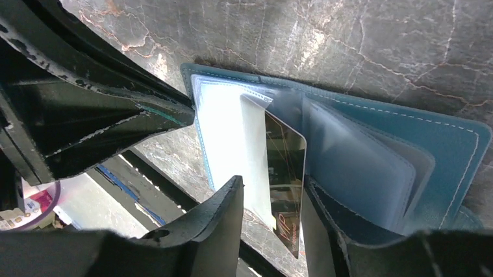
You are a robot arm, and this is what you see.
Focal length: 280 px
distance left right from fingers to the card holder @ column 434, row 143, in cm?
6.7 to the right

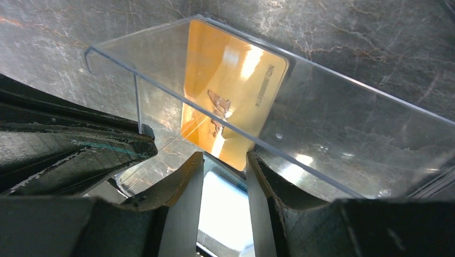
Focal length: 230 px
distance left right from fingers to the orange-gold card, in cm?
0.7 to the right

